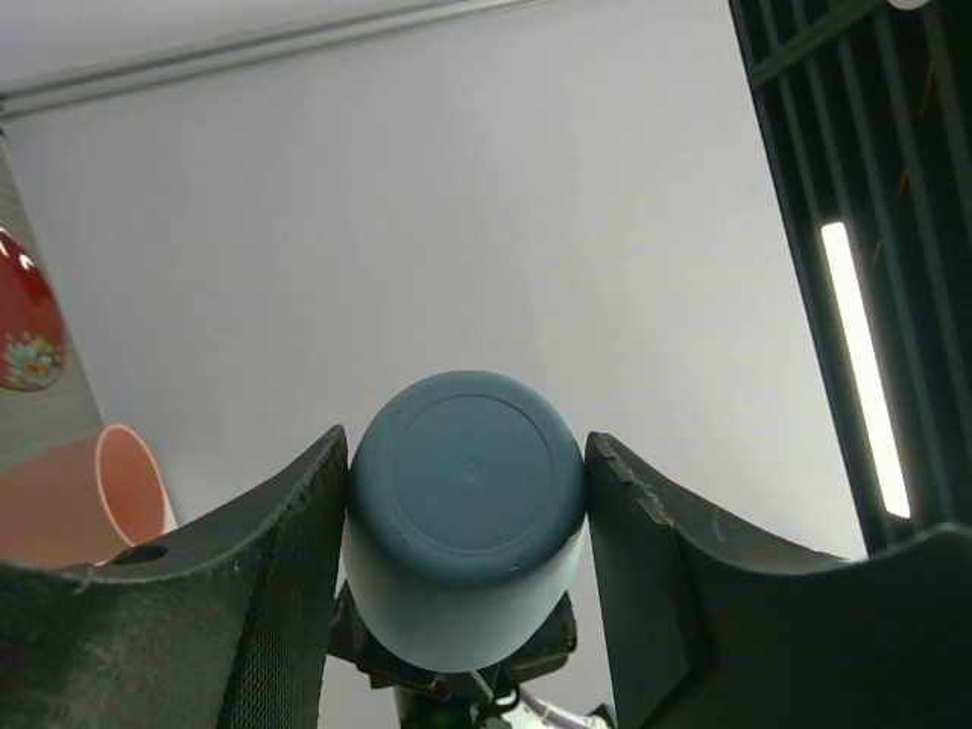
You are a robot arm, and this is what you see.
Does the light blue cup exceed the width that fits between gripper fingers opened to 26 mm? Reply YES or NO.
YES.

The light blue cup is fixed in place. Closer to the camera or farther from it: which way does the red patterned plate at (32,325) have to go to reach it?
closer

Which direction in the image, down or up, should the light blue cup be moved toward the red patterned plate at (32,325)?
up

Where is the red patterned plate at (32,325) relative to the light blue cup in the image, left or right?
left

